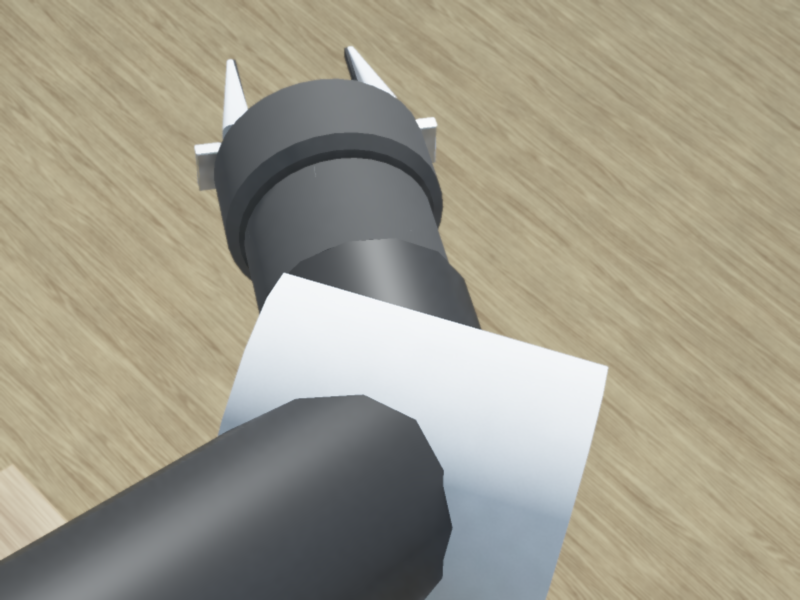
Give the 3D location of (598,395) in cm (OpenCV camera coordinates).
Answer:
(6.2, 3.0, 57.4)

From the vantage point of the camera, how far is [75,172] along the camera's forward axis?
2.312 meters

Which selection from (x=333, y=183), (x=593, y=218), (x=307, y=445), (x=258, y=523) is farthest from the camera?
(x=593, y=218)

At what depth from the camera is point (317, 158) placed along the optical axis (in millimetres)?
669

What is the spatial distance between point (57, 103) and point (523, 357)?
6.182 feet

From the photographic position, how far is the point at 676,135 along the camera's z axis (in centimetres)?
250.5

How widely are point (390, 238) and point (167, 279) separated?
1601 millimetres

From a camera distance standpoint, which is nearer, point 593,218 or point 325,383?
point 325,383

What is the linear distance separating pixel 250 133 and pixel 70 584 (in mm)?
273

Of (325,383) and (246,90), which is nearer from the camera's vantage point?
(325,383)

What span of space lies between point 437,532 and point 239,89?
25.5cm

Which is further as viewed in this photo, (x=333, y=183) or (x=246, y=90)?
(x=246, y=90)

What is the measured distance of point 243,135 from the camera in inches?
27.11

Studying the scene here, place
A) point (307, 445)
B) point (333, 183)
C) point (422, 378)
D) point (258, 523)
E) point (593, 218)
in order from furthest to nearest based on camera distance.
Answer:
point (593, 218)
point (333, 183)
point (422, 378)
point (307, 445)
point (258, 523)

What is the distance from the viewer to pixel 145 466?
6.673 feet

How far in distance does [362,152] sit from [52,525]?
1.374ft

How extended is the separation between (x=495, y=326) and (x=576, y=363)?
5.398 ft

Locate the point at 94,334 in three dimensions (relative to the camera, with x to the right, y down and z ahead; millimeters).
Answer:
(-354, 40, 2146)

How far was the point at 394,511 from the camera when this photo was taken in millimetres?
533

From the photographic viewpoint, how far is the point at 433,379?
57.0cm

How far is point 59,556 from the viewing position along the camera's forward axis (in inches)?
18.13

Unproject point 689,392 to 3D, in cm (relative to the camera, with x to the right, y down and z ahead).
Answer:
(34.6, 11.0, 220.8)

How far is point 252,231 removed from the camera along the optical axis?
2.207 ft
